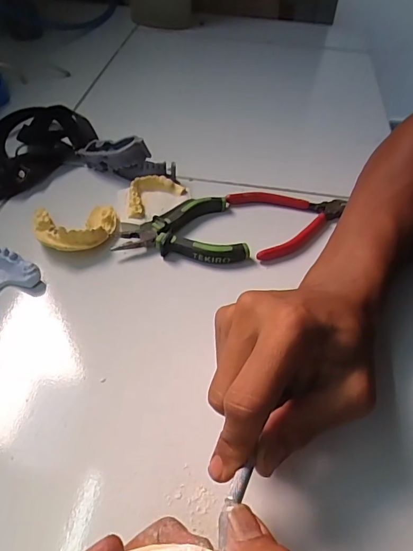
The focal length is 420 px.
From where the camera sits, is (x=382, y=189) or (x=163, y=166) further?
(x=163, y=166)

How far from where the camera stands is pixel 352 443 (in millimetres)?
262

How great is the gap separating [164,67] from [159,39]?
0.297 ft

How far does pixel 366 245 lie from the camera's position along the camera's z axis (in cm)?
30.9

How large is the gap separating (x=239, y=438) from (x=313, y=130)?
129.6cm

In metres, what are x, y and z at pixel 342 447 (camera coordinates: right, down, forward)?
(0.084, 0.106, 0.261)

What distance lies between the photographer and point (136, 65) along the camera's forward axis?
831 mm

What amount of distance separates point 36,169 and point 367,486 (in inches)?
15.68

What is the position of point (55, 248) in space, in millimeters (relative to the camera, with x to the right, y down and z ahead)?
(-127, -23, 354)

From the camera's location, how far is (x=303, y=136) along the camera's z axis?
1.342 m

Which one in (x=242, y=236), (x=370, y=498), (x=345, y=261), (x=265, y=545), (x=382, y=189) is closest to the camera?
(x=265, y=545)

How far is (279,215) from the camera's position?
420 mm

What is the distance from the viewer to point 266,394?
201mm

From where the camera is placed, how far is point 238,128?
1141 mm

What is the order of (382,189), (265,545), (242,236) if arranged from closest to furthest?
(265,545) → (382,189) → (242,236)

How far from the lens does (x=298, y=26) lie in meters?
0.839

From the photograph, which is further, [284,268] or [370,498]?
[284,268]

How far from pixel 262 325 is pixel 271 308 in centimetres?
1.1

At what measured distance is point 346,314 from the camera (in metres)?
0.242

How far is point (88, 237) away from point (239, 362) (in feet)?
0.626

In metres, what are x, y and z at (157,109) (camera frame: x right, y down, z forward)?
(-0.112, -0.380, 0.968)

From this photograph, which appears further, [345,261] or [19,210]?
[19,210]

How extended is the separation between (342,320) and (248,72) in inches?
33.29
